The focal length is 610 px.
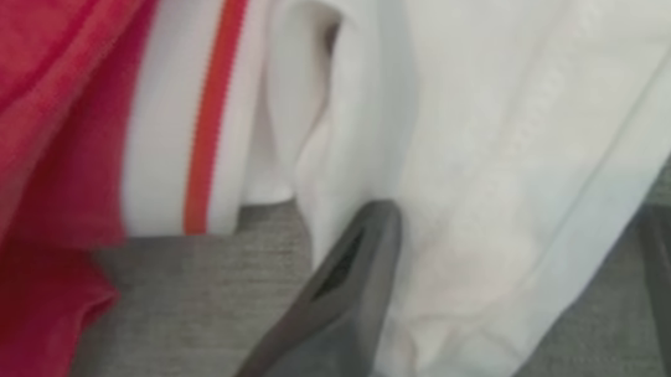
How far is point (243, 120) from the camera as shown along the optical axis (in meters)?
0.100

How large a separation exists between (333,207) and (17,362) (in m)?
0.064

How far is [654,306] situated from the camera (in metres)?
0.080

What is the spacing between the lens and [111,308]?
0.427ft

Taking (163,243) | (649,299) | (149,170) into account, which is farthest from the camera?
(163,243)

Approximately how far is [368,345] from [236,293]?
1.44 inches

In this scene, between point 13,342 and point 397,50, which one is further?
point 13,342

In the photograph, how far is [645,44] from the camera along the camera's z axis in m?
0.080

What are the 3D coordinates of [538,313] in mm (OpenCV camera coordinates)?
(30, 19, 89)

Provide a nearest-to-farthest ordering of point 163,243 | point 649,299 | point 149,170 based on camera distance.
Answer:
point 649,299 < point 149,170 < point 163,243

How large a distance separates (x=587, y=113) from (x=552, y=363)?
0.132 ft

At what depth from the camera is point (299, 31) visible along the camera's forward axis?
96mm

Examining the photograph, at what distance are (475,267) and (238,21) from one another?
0.053 metres

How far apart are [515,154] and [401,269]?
0.087 feet

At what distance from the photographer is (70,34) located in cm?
8.9

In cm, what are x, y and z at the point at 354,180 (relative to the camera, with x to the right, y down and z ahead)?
(0.3, -0.1, 10.0)

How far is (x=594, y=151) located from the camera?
84mm

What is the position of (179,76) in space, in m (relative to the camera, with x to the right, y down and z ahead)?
(-0.023, -0.017, 0.100)

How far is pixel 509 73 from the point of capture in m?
0.092

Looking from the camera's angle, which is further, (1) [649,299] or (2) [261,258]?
(2) [261,258]

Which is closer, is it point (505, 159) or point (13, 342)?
point (505, 159)

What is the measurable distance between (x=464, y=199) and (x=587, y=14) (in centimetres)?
3.4

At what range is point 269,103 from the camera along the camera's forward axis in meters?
0.101
